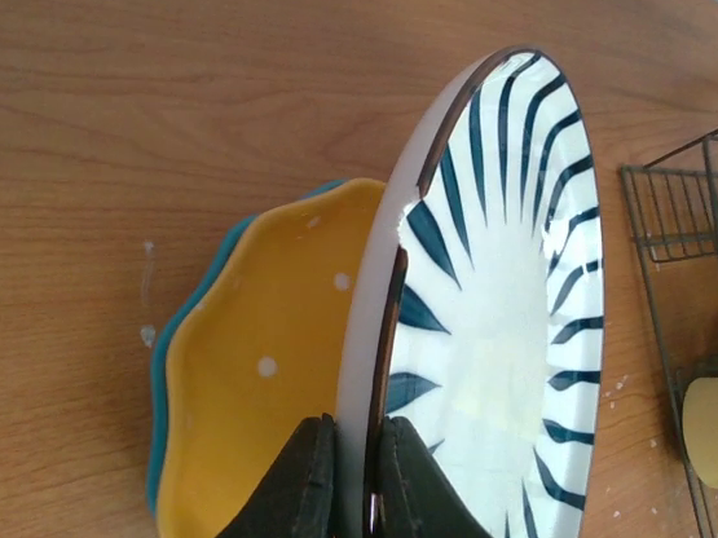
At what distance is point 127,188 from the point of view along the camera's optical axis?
192mm

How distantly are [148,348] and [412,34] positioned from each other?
0.221 meters

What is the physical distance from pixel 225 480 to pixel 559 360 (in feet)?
0.453

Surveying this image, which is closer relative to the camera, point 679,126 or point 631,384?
point 631,384

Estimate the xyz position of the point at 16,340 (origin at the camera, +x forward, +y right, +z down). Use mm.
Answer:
(166, -116, 24)

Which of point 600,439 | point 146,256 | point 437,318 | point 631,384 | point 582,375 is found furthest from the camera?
point 631,384

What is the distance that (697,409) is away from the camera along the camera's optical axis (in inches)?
14.77

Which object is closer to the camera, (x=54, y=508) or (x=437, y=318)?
(x=437, y=318)

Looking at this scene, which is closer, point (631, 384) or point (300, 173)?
point (300, 173)

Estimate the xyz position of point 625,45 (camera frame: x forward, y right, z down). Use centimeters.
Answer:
(43.1, 22.7, -19.0)

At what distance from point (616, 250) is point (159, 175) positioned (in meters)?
0.330

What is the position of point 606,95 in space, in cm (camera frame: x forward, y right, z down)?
(40.1, 19.6, -13.8)

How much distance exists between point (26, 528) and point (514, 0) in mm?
393

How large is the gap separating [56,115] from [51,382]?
0.314ft

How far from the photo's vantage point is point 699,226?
466mm

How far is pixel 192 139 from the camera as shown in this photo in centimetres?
20.9

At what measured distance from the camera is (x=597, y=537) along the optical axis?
1.081 feet

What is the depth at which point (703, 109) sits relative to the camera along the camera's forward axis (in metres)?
0.504

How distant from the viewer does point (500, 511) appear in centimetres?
17.3

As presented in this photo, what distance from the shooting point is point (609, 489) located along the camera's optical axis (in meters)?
0.343

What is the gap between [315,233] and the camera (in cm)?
20.1

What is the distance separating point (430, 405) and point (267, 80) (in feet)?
0.557

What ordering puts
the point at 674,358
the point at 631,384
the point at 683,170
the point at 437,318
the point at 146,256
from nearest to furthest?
1. the point at 437,318
2. the point at 146,256
3. the point at 631,384
4. the point at 674,358
5. the point at 683,170
